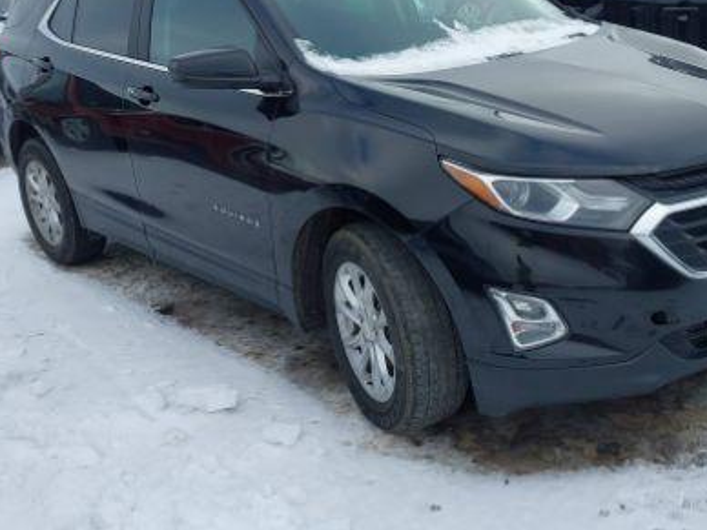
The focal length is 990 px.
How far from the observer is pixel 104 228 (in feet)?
17.4

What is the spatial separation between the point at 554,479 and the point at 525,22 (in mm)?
2094

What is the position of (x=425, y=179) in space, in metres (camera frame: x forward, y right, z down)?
(3.14, 0.23, -0.27)

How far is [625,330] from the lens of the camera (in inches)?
117

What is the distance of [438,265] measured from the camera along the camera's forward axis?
313 centimetres

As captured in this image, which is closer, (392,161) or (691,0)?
(392,161)

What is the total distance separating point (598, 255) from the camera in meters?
2.91

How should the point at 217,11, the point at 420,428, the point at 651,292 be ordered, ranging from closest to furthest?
the point at 651,292
the point at 420,428
the point at 217,11

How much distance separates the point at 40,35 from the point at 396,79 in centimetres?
275

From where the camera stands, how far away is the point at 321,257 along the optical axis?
3776mm

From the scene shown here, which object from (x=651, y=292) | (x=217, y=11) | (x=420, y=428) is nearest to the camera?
(x=651, y=292)

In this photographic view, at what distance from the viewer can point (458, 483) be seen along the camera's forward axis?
333cm

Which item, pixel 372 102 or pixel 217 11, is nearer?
pixel 372 102

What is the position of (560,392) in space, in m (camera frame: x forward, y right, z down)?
(3.08, 0.65, 0.40)

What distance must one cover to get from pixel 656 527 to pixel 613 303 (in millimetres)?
687

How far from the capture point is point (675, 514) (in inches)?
118

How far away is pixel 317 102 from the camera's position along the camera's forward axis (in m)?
3.56

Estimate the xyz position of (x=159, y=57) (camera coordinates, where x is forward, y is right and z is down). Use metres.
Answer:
(4.47, -0.87, -0.94)

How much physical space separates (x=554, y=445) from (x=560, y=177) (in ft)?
3.38

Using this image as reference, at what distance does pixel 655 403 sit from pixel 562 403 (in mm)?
675

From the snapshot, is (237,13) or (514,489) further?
(237,13)

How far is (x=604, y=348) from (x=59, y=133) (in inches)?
136

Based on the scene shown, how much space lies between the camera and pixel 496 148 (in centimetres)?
305
